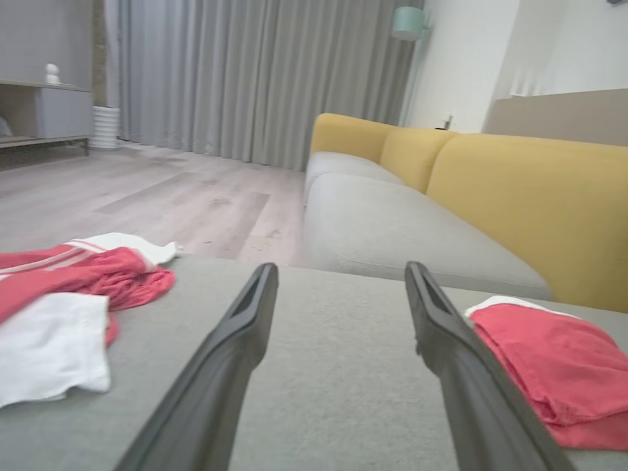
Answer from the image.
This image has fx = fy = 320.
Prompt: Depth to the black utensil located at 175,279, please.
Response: The camera can't see the black utensil from here.

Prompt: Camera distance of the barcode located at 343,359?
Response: I can't find the barcode in this picture.

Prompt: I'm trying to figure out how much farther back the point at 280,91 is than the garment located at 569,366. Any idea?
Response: The point at 280,91 is 3.32 m farther back.

